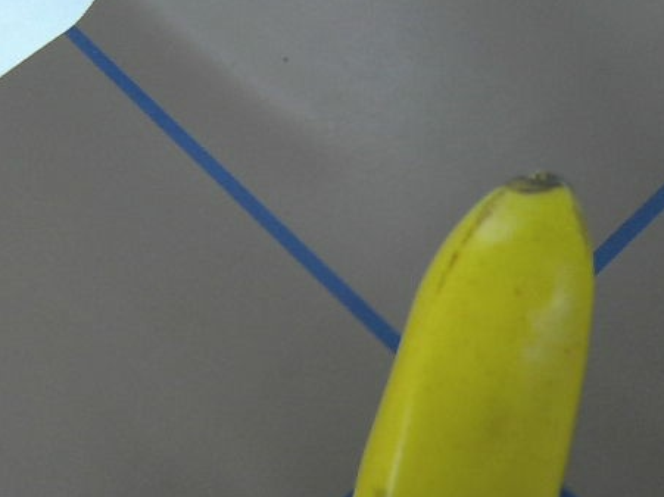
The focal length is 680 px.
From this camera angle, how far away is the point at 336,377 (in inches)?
14.33

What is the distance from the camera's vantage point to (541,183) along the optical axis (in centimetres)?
14.7

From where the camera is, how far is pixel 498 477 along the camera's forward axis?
11.8cm

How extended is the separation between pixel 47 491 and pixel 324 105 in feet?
0.93

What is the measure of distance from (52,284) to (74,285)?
0.02 metres

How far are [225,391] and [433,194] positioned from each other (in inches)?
6.40

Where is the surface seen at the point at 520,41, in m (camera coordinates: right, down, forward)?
(0.119, -0.130, 0.430)

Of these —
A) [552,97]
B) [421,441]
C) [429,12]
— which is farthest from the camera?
[429,12]

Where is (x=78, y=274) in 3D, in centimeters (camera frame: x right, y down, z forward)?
(-15.9, 1.7, 44.2)

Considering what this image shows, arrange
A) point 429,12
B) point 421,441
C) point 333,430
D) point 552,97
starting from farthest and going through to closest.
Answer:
point 429,12 → point 552,97 → point 333,430 → point 421,441

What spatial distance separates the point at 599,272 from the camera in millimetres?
349

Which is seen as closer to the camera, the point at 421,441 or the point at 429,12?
the point at 421,441

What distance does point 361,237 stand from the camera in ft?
1.30

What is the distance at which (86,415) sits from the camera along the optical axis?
39.6 centimetres

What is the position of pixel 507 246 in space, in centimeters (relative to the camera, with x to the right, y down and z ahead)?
(3.5, 0.0, 13.5)

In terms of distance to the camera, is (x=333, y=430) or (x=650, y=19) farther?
(x=650, y=19)

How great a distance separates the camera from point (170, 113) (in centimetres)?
48.2

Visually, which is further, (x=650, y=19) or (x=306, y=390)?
(x=650, y=19)

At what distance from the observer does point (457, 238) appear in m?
0.15

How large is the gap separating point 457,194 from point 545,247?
0.26 metres

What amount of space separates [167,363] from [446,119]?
0.22 metres

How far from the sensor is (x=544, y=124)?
399mm

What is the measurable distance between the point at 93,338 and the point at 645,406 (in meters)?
0.31
